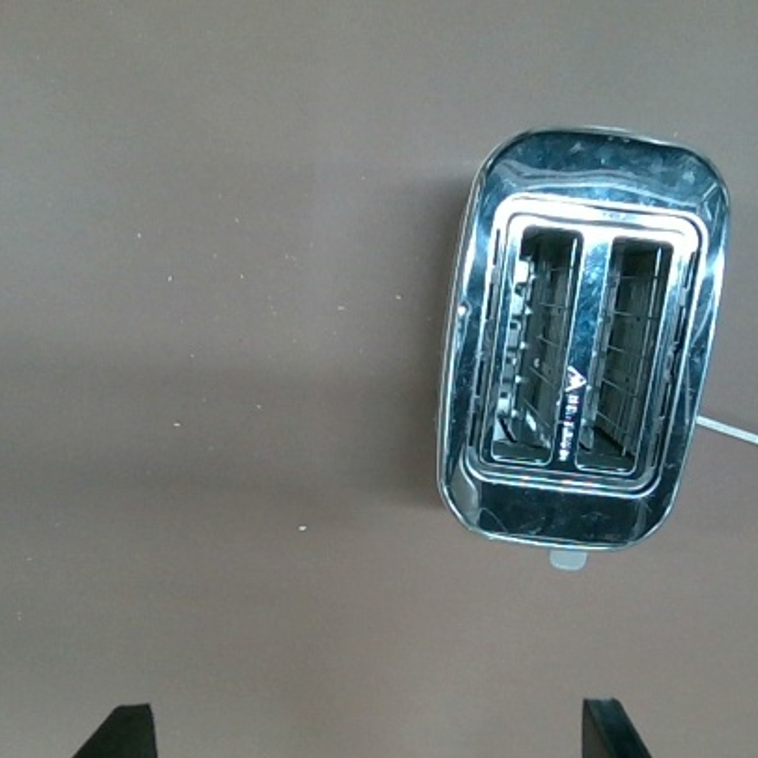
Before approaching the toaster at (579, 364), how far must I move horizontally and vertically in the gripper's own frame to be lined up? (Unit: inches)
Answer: right 4.3 inches and up 3.1 inches
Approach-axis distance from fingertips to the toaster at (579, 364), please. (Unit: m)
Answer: 0.273 metres
